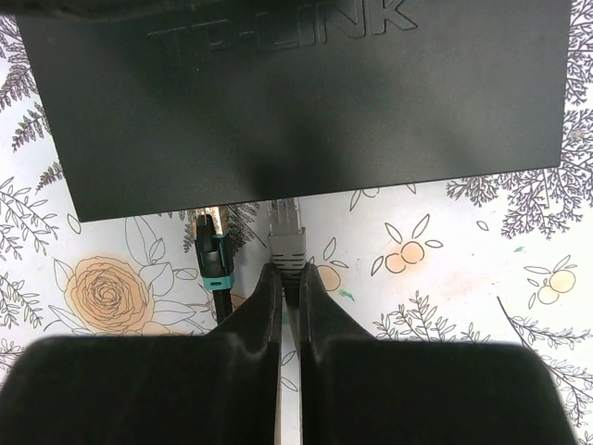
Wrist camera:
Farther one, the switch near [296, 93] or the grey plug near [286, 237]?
the grey plug
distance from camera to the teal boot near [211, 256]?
approximately 13.7 cm
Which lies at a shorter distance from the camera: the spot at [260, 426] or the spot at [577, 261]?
the spot at [260, 426]
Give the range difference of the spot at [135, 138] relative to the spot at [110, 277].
approximately -4.6 cm
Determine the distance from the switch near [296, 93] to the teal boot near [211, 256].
approximately 6.7 cm
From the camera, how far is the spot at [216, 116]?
approximately 11.1 cm
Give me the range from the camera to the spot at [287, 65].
approximately 10.6 cm
